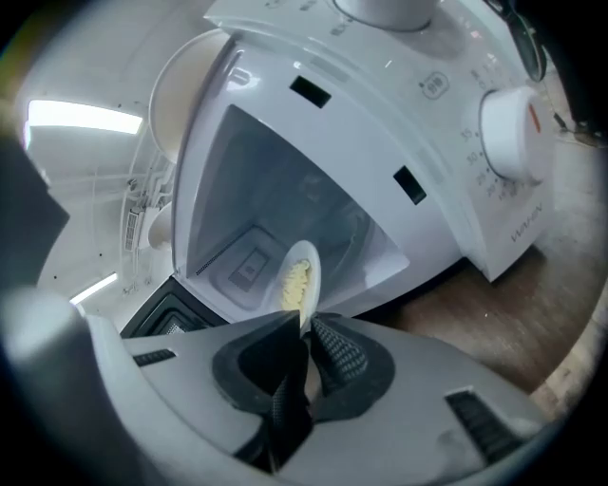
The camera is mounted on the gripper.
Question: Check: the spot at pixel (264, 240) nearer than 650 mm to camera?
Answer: yep

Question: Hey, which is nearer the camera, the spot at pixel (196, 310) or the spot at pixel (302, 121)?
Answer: The spot at pixel (302, 121) is in front.

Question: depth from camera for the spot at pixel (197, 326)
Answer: It's 193 mm away.

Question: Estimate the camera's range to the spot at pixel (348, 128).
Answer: Estimated at 63 mm.

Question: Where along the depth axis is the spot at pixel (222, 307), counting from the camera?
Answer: Roughly 230 mm from the viewpoint.

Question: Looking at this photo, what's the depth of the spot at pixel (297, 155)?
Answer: The depth is 285 mm.

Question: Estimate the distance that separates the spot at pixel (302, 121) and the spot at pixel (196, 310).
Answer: Best guess: 302 mm.

